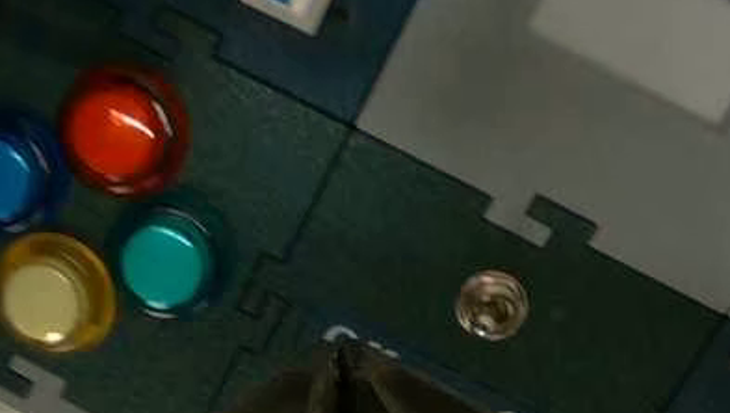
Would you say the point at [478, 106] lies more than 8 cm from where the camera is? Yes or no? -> yes
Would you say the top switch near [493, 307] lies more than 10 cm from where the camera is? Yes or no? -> yes
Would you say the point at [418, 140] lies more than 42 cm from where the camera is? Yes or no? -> no
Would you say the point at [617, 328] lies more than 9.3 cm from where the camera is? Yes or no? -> yes
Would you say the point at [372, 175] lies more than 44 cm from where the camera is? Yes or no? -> no
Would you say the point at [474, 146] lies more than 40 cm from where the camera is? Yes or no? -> no
